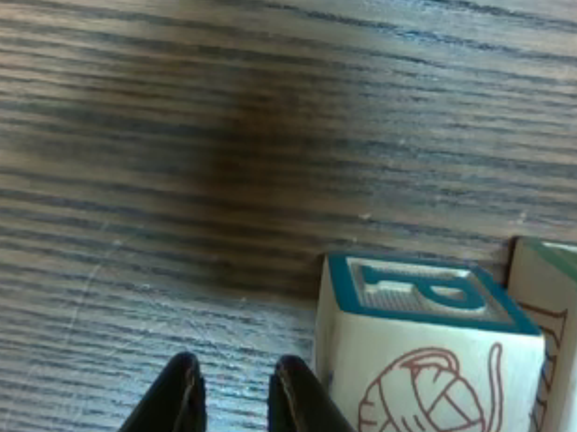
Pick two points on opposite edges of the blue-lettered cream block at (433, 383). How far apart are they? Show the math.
Actual size ≈ 3.0 cm
Endpoints: (317, 370), (532, 394)
Size in the image = sqrt((532 - 317)^2 + (394 - 370)^2) = 216 px
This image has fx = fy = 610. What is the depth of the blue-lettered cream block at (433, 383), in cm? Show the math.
Distance = focal length * actual size / size in the image = 610 * 3.0 / 216 = 8.5 cm
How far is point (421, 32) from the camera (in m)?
0.11
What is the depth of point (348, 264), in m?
0.11
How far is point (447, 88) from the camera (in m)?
0.11
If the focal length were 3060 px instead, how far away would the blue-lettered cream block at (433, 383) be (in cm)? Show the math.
Distance = focal length * actual size / size in the image = 3060 * 3.0 / 216 = 42.5 cm
